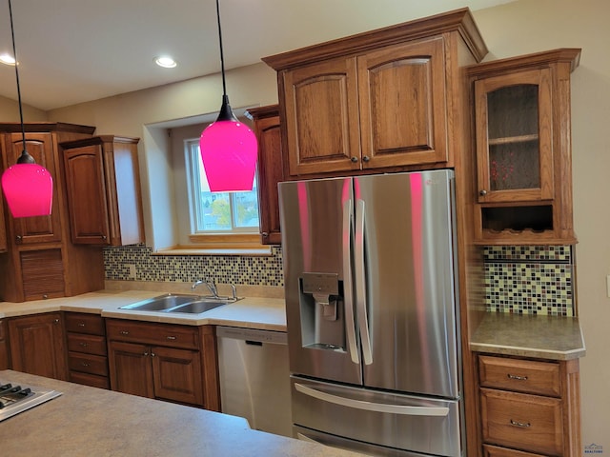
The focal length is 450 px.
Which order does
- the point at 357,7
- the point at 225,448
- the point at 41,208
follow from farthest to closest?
the point at 357,7 > the point at 41,208 > the point at 225,448

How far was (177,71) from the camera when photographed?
3.45 meters

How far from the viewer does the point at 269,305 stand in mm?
3174

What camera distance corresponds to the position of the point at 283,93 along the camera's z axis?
237 cm

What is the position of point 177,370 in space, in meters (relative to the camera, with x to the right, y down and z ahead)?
(-0.84, 0.94, 2.98)

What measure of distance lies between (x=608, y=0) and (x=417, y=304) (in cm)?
176

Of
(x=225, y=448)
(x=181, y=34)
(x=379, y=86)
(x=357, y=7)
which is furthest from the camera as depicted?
(x=181, y=34)

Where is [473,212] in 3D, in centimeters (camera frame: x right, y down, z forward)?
(86, -8, 231)

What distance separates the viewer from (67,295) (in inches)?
153

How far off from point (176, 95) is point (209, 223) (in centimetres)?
112

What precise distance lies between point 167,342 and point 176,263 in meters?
0.97

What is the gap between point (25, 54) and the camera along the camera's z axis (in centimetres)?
330

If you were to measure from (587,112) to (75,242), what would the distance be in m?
3.80

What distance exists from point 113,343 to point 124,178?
1.34 m

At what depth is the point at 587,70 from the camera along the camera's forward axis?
7.47ft

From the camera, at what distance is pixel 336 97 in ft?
7.23

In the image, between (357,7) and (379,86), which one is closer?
(379,86)

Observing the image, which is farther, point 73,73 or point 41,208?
point 73,73

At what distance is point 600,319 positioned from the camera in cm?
234

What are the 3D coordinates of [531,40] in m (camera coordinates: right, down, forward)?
(1.19, -0.99, 2.37)

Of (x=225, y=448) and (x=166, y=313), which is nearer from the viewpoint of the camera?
(x=225, y=448)

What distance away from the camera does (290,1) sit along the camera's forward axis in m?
2.51

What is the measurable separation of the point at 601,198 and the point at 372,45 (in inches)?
55.2
